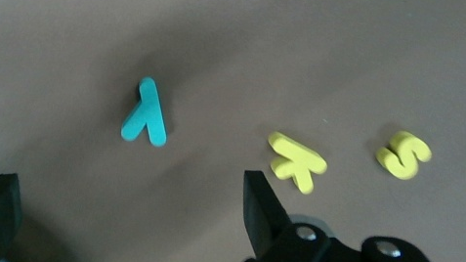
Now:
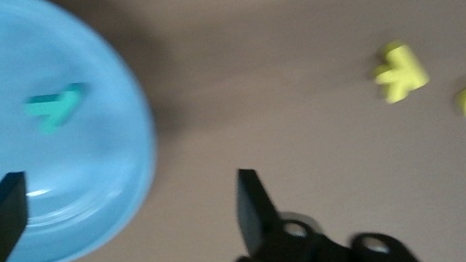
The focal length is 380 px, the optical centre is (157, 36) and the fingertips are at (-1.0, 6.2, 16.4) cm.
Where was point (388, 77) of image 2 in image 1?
[287, 170]
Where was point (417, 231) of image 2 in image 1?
out of view
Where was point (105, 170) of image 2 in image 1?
out of view
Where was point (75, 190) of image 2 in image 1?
out of view
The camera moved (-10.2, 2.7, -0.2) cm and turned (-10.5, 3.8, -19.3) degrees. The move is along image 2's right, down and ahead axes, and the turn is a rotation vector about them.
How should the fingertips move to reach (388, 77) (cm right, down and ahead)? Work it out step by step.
Match in image 1: (287, 170)
Lens distortion: small
With the camera's turn undone = (287, 170) rotated by (10.5, -3.8, 19.3) degrees = (217, 124)
Shift in x = 217 - 388 = -171 px
Pixels from centre = 217 - 157 = 60 px
Depth = (focal length * move right - pixels from centre * move ahead) / shift = (380 * (-10.2) - 60 * (-0.2)) / (-171) = (-3876 - (-12)) / (-171) = -3864 / (-171) = 22.6 cm
Right of the camera ≈ 13.9 cm
Down from the camera ≈ 2.5 cm
From the fingertips = (right, down, depth) - fingertips = (13.9, 2.5, 22.6) - (-1.0, 6.2, 16.4) = (14.9, -3.7, 6.2) cm
Would the fingertips close on that exact spot? no
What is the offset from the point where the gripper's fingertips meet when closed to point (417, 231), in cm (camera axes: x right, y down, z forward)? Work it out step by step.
Match in image 1: out of view, so can't triangulate
Estimated depth ≈ 27.4 cm
Right of the camera ≈ 19.0 cm
Down from the camera ≈ 14.2 cm
From the fingertips = (right, down, depth) - fingertips = (19.0, 14.2, 27.4) - (-1.0, 6.2, 16.4) = (20.0, 8.0, 11.0) cm
Would the fingertips close on that exact spot? no
